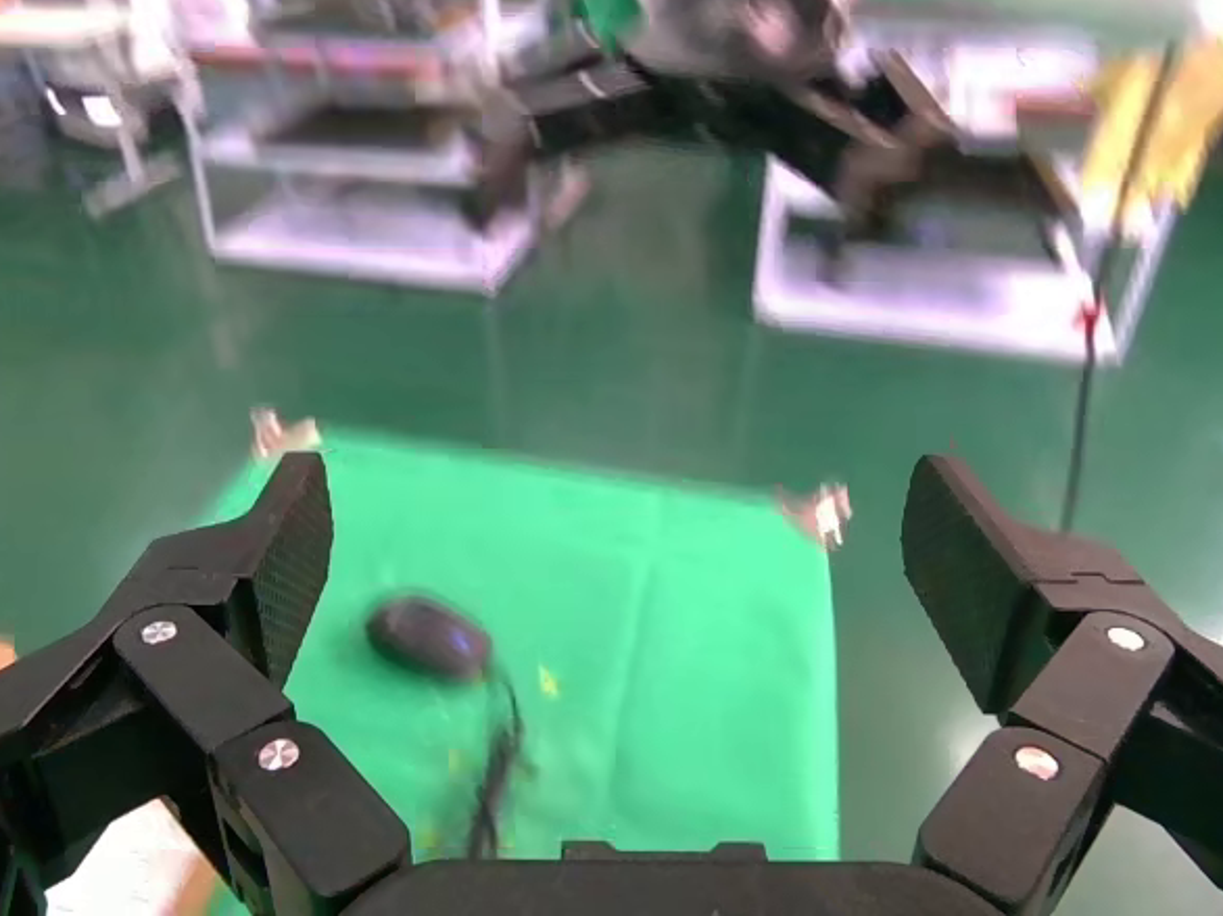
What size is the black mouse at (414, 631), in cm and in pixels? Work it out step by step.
Physical size ≈ 9.6 cm
Opposite edges: (373, 613), (489, 665)
Apparent size = √((489 − 373)² + (665 − 613)²) = 127 px
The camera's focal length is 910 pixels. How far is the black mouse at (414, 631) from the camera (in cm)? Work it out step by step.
Depth = focal length × physical size ÷ apparent size = 910 × 9.6 ÷ 127 = 68.8 cm
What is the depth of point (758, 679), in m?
0.689
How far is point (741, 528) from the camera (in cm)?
82.3
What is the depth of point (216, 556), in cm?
12.4
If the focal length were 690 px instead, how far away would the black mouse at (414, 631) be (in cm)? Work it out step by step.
Depth = focal length × physical size ÷ apparent size = 690 × 9.6 ÷ 127 = 52.2 cm
